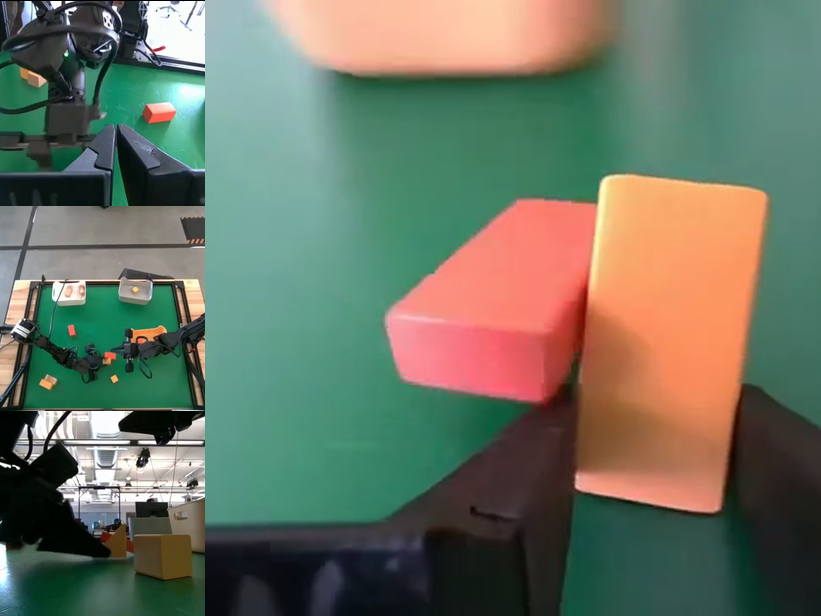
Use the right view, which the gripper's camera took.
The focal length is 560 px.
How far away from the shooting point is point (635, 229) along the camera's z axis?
3.66 inches

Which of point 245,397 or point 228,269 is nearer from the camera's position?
point 245,397

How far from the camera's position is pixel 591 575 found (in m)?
0.095

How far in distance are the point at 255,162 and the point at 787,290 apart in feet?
0.568

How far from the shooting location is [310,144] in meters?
0.204

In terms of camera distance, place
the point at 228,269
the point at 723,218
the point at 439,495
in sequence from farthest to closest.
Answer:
the point at 228,269 > the point at 723,218 > the point at 439,495

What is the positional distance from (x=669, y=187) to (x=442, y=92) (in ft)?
0.495

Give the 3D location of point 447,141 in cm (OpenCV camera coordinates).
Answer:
(-2.1, -5.7, 19.5)

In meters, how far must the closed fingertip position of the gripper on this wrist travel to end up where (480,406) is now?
0.038

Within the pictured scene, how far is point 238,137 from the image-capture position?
21.2 centimetres

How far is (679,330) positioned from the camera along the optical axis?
92mm

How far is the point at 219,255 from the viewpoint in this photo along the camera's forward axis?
0.168 metres

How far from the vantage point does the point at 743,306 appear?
89 mm

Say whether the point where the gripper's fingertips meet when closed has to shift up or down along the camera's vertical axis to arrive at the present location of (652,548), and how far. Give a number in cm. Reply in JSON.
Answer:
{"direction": "down", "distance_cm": 2.3}

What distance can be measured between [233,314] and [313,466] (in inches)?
2.13

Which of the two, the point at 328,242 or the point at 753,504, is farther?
the point at 328,242

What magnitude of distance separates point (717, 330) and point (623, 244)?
2.2cm

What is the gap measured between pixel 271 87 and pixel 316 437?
170 millimetres

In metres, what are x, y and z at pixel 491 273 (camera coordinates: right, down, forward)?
(-0.003, -0.006, 0.104)

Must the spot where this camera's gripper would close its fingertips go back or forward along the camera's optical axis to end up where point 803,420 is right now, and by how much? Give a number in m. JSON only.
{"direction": "back", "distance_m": 0.025}

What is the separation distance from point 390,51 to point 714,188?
15.8cm

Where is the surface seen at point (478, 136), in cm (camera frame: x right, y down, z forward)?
(-1.1, -5.9, 19.5)

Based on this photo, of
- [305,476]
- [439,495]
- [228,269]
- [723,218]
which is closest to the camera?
[439,495]

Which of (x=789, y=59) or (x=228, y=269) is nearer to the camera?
(x=228, y=269)

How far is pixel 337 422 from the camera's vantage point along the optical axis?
12.4cm

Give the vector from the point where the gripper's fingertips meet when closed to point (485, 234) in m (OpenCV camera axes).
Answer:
(-0.033, -0.035, 0.012)

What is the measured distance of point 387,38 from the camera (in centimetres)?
20.3
